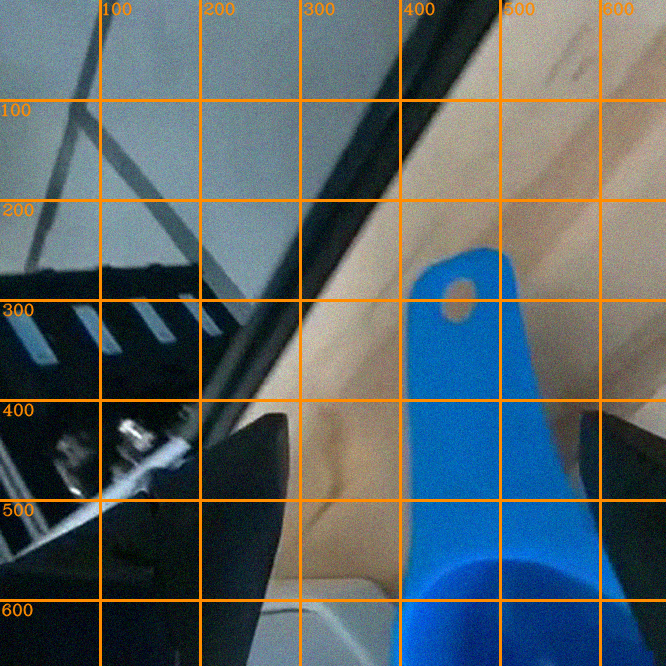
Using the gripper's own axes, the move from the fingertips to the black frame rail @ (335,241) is 2.7 cm to the left, 1.4 cm up and 10.3 cm forward.
